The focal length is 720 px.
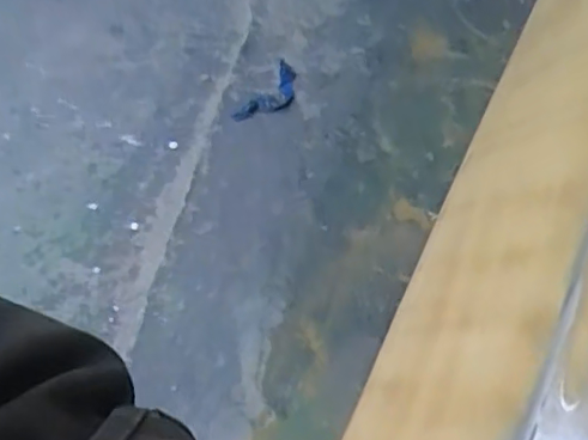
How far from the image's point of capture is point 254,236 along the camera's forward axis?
53.11 inches

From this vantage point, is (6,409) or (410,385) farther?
(410,385)

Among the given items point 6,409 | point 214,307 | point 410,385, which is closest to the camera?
point 6,409

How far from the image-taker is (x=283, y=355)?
125.0 centimetres

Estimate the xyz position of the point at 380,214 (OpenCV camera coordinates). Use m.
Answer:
(0.167, -0.010, 1.390)

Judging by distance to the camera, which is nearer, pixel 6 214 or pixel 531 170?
pixel 531 170

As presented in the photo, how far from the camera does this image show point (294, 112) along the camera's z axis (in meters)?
1.479

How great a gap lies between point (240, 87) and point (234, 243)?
0.356 m

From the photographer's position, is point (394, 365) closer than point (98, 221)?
Yes

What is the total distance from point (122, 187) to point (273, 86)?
1.303ft

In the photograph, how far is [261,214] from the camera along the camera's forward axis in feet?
4.578

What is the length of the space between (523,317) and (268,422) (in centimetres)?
91.7

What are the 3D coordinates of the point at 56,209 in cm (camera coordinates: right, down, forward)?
(-46.3, -2.0, 138.7)

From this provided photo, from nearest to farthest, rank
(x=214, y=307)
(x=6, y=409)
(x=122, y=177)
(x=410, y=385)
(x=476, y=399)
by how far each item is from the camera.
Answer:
(x=6, y=409), (x=476, y=399), (x=410, y=385), (x=214, y=307), (x=122, y=177)

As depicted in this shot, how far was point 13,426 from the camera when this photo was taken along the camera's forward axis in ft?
0.740

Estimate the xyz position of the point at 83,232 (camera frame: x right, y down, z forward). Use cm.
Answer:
(-40.7, 2.4, 137.4)

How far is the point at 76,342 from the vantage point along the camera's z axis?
27.0 centimetres

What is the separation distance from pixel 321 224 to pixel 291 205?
70 millimetres

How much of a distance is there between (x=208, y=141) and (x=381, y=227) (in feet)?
1.254

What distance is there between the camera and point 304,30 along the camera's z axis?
5.426 ft

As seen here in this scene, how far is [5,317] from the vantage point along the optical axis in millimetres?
276

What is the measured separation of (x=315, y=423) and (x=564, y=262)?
90.7 centimetres

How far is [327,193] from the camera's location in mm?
1397
